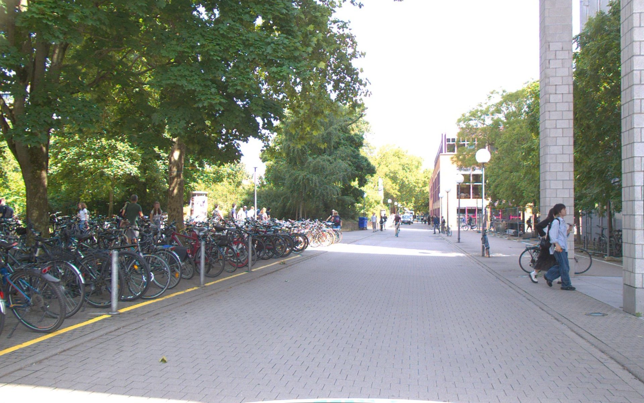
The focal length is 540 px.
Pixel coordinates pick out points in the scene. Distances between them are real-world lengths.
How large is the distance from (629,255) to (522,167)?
1428cm

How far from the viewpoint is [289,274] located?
12.9 metres

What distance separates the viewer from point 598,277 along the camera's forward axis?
12.7m

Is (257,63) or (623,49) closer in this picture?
(623,49)

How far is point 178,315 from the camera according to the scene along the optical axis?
7.56 metres

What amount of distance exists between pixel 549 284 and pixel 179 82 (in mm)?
8365

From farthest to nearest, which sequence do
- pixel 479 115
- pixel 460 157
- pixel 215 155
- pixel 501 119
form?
pixel 460 157 > pixel 479 115 > pixel 501 119 > pixel 215 155

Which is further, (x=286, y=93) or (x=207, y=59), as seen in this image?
(x=286, y=93)

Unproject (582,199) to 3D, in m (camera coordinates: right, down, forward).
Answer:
(7.92, 0.03, 16.79)

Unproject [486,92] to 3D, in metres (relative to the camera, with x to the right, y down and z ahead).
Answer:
(15.32, -9.69, 52.23)

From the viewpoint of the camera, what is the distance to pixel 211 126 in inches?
470

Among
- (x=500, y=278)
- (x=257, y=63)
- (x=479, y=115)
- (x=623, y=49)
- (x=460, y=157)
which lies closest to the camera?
(x=623, y=49)

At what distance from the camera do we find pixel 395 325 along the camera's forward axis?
732 cm

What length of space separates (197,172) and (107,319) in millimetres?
34326

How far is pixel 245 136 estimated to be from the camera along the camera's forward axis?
39.5 ft

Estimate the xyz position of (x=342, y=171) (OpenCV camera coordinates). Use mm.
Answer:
(1447, -2487, 52097)

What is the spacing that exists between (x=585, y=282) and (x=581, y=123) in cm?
745

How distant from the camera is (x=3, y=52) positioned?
7.52 meters

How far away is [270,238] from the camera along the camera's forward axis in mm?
16443

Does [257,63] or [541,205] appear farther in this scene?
[541,205]

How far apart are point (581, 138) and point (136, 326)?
1515cm

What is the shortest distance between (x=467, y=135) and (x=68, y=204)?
38.3 m

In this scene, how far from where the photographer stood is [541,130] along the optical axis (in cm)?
1372
